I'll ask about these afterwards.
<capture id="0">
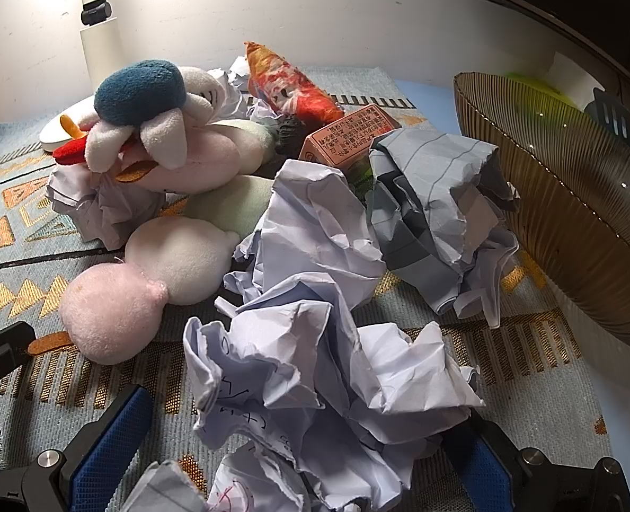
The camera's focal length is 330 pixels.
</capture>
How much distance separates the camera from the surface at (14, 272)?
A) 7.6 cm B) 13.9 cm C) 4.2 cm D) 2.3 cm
B
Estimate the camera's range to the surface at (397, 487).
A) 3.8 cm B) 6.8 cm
B
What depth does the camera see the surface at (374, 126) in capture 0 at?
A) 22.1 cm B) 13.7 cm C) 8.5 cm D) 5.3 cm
B
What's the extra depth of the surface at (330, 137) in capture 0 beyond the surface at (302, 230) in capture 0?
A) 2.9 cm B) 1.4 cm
A
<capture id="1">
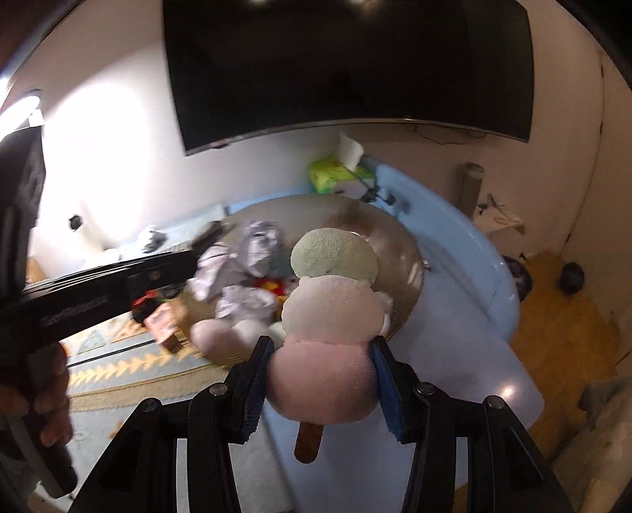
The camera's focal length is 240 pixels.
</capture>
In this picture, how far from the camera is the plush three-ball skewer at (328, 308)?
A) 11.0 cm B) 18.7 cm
A
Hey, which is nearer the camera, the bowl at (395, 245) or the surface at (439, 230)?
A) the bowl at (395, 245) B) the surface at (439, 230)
A
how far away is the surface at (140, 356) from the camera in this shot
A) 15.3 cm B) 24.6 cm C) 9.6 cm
B
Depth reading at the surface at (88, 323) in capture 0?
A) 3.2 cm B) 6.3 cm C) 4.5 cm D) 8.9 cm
D
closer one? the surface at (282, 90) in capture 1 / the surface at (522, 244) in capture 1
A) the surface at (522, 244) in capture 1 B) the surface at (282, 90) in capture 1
B
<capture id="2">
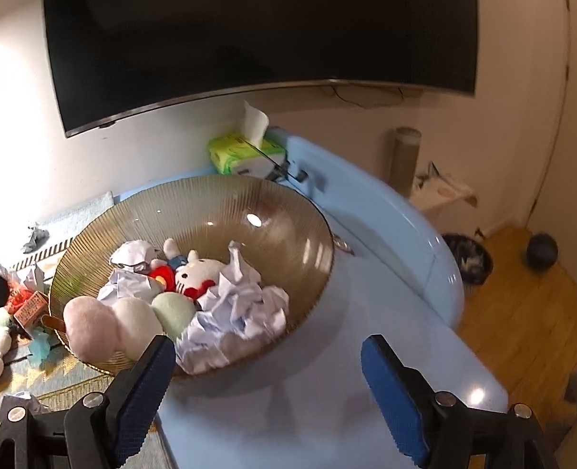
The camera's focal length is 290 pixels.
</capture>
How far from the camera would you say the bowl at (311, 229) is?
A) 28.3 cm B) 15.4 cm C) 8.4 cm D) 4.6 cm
A
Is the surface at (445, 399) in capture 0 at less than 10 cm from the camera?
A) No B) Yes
B
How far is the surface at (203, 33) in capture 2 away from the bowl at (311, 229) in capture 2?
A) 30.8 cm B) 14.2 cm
A
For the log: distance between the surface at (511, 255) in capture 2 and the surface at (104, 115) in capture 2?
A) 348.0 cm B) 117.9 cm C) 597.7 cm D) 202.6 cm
D
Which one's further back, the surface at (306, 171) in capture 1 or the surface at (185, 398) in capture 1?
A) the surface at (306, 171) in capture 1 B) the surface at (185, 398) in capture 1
A
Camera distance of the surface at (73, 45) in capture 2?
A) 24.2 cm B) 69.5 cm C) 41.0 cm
A
